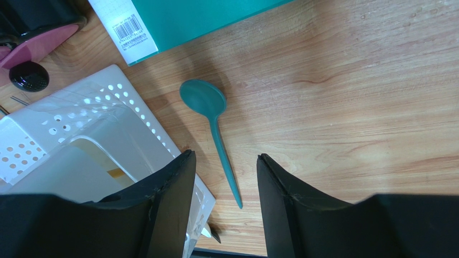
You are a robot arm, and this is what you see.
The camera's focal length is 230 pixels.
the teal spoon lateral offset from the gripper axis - 1.9 centimetres left
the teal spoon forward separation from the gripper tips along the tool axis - 6.4 centimetres
